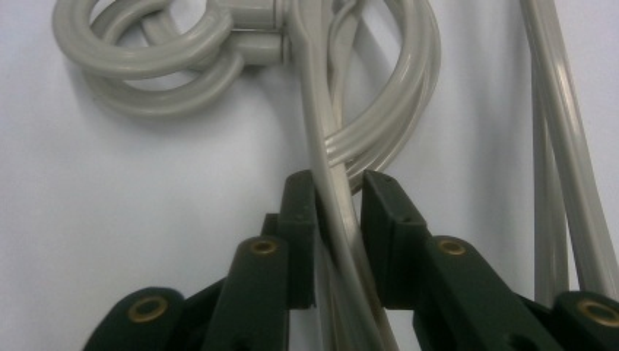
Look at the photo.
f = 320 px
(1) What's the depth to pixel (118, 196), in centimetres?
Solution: roughly 11.4 cm
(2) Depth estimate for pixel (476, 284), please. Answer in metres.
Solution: roughly 0.059 m
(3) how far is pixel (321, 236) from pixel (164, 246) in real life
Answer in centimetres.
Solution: roughly 6.0 cm
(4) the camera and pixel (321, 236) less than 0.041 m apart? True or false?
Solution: false
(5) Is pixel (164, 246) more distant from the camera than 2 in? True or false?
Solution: true
